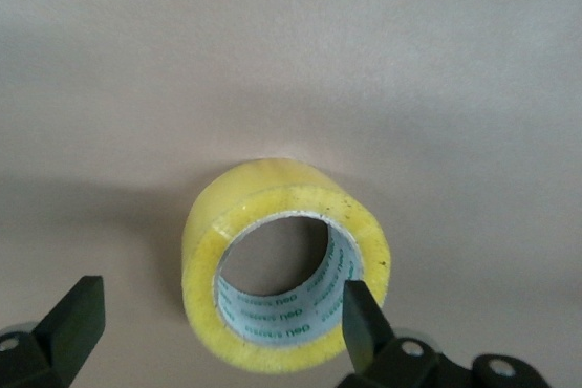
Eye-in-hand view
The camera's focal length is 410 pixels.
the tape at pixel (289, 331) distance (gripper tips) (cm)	8.5
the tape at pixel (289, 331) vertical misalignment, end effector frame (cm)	down by 4.8
